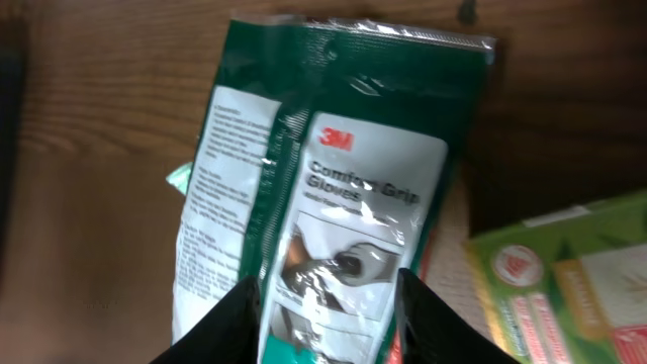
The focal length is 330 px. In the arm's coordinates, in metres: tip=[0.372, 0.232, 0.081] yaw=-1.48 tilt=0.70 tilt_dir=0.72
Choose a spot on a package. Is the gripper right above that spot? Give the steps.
Package: at (345, 95)
Where the gripper would land: (371, 275)
Error right in the picture ≈ -0.008 m
Error up in the picture ≈ 0.077 m
Picture right, in the arm's axes = (cos(yaw), sin(yaw)) = (cos(-1.48), sin(-1.48)) = (0.091, -0.996)
Picture up, in the arm's axes = (-sin(yaw), cos(yaw)) = (0.996, 0.091)
Move = error right * picture right + error up * picture up = -0.008 * (0.091, -0.996) + 0.077 * (0.996, 0.091) = (0.076, 0.015) m
Target = tip + move = (0.372, 0.232) + (0.076, 0.015) = (0.448, 0.247) m
Length of the move = sqrt(0.076^2 + 0.015^2) = 0.077 m
Lined up (within 0.02 m)? 0.077 >= 0.02, so no
